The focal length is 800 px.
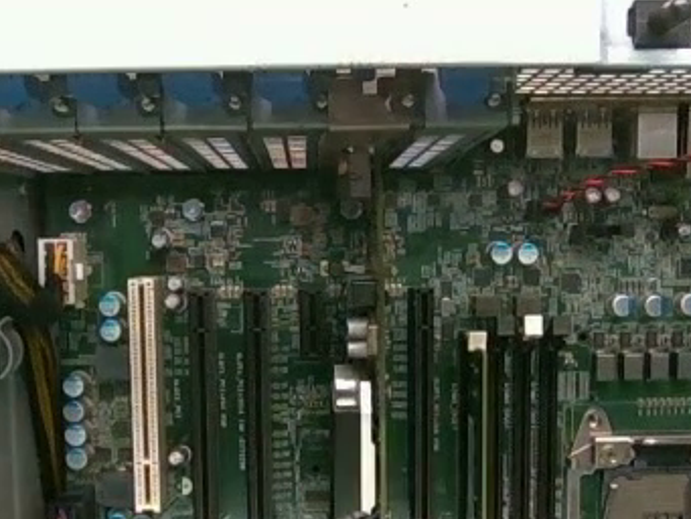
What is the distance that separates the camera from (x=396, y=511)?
11.82 inches

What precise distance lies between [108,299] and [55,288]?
0.038 m

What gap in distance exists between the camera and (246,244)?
0.299 meters

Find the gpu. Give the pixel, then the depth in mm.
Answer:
[402, 424], 301 mm

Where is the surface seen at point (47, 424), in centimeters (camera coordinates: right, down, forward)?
(-10.9, 6.0, 28.6)

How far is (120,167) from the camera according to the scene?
275 millimetres

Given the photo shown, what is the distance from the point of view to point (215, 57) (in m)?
0.149

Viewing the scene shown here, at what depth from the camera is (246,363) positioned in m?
0.298

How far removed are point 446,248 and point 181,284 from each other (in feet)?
0.326

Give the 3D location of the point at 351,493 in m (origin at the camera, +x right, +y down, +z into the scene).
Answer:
(0.002, 0.068, 0.229)

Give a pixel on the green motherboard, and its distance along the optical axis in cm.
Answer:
[661, 219], 30.5 cm

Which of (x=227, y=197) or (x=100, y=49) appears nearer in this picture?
(x=100, y=49)

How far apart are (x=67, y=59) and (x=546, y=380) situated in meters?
0.216

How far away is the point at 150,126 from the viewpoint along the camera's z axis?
0.190 metres

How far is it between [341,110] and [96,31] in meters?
0.062

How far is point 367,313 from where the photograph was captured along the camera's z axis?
9.51 inches

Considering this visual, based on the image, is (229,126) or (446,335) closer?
(229,126)

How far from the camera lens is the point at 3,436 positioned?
0.854ft

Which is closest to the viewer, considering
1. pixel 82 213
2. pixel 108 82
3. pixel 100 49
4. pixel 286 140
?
pixel 100 49
